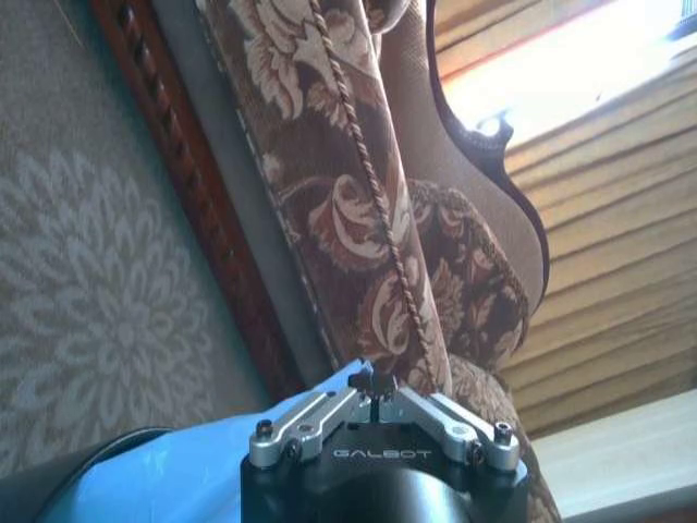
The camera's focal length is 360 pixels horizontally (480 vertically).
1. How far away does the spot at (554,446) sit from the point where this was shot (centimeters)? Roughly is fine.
257cm
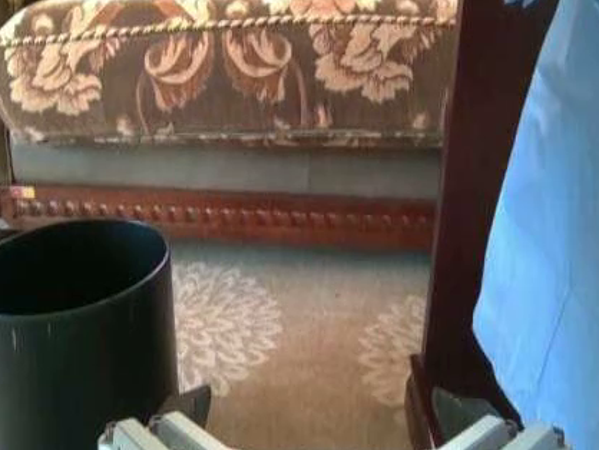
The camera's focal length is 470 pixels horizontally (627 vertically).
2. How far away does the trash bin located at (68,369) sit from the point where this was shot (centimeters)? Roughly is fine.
45cm
